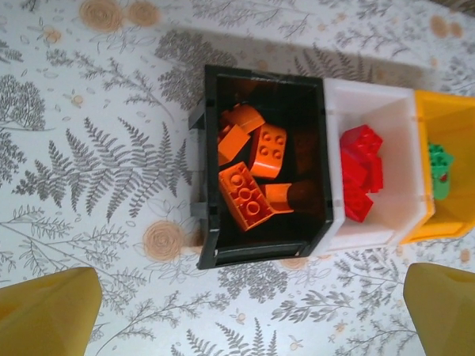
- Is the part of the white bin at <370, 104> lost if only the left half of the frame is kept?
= yes
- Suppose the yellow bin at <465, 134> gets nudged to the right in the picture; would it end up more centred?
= no
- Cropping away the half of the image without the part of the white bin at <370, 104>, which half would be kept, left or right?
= right
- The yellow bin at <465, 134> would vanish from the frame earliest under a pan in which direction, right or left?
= left
